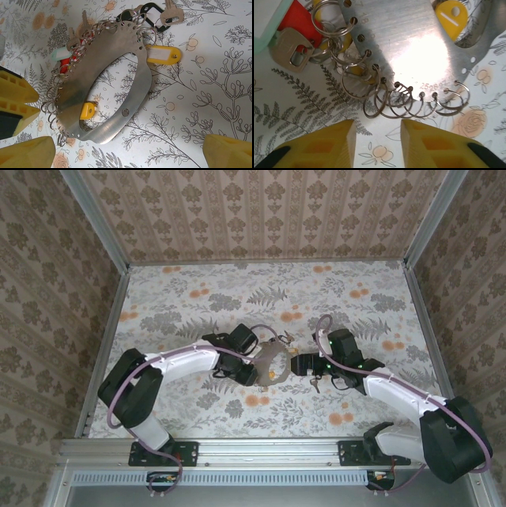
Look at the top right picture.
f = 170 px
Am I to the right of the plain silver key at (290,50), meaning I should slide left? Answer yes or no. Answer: yes
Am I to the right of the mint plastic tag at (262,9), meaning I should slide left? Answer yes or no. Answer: yes
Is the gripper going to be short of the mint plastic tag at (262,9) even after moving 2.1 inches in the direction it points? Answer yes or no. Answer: no
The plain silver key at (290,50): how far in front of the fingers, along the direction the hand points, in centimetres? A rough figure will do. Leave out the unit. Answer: 2
